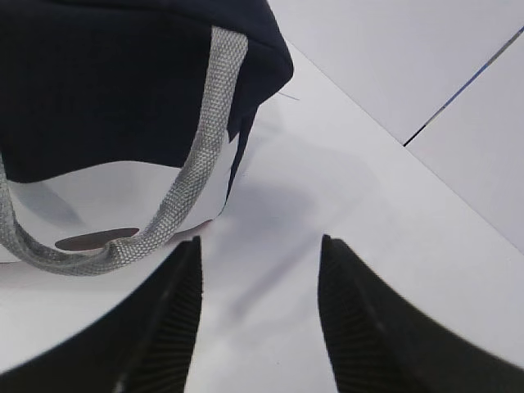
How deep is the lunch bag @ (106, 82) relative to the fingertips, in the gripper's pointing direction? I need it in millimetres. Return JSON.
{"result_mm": 96}

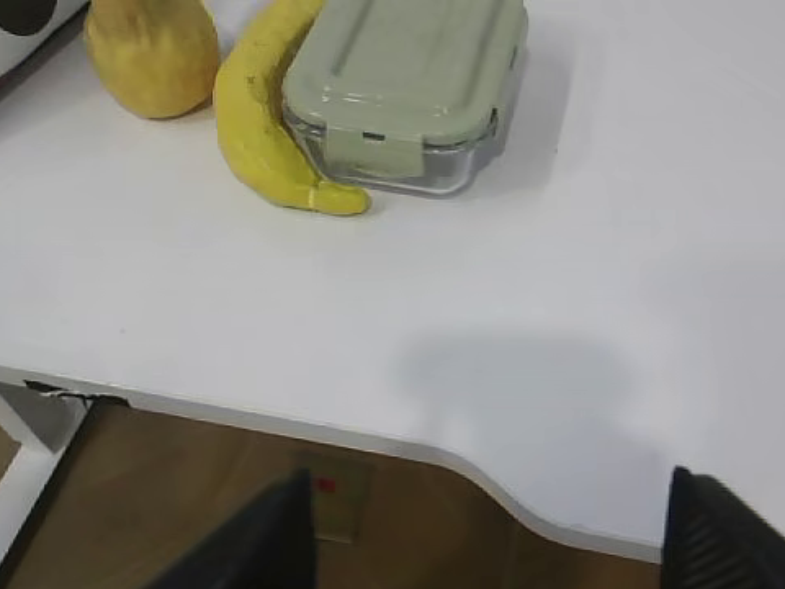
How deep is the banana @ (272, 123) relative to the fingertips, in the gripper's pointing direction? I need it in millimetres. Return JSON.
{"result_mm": 311}

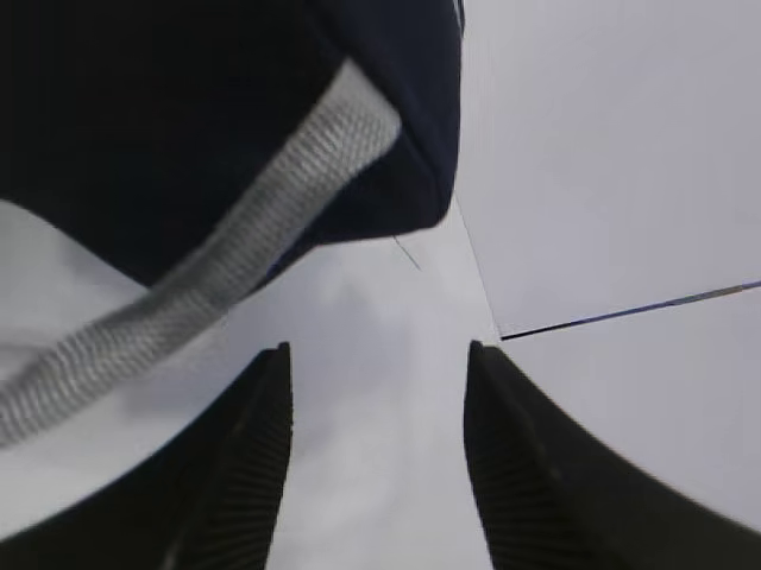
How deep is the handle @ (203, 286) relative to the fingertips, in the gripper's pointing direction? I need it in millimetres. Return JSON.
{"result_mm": 19}

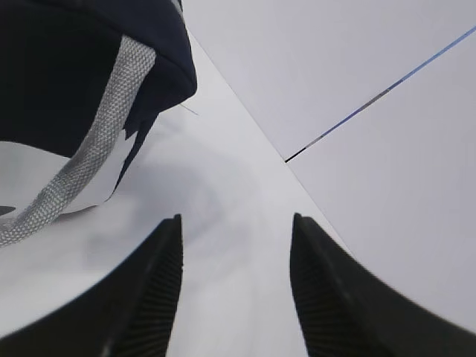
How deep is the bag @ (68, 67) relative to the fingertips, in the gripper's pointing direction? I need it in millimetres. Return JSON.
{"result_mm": 91}

